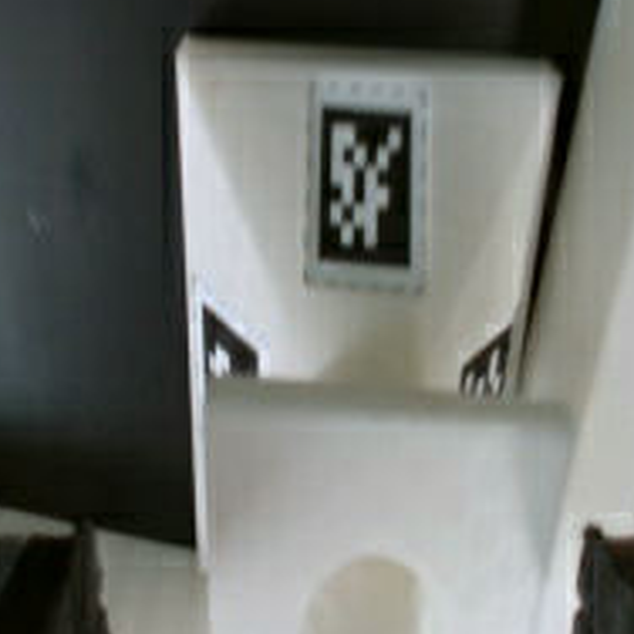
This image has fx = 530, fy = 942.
**Question:** Quick one: point <386, 463> or point <32, 8>, which is farther out from the camera?
**Answer:** point <32, 8>

**Question:** I want to know how far point <251, 510> is from the camera. Measure in mm. Roughly is fine. Digits only.
**Answer:** 85

**Question:** How far away does point <156, 419> sit from the point where this was shot in mm? Roughly is fine. Digits only.
**Answer:** 155

